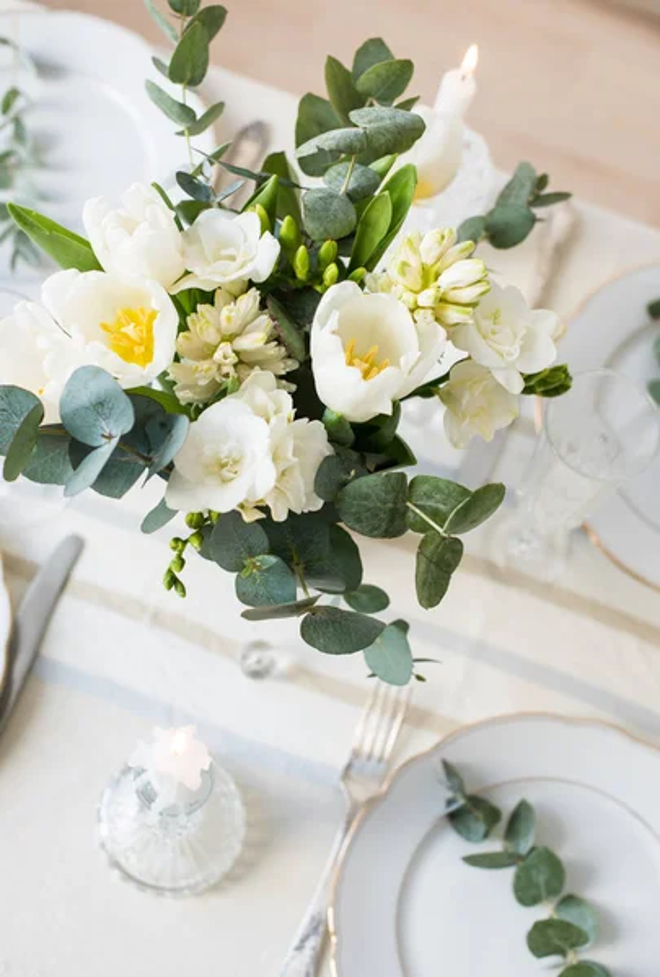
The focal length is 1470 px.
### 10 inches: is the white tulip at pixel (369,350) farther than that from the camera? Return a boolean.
True

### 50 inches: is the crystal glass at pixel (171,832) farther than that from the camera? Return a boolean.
False

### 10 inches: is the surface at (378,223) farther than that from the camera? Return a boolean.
True

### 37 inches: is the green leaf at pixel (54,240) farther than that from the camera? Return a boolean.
False

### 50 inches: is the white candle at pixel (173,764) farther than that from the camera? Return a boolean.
False

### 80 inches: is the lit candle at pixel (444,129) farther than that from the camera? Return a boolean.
False

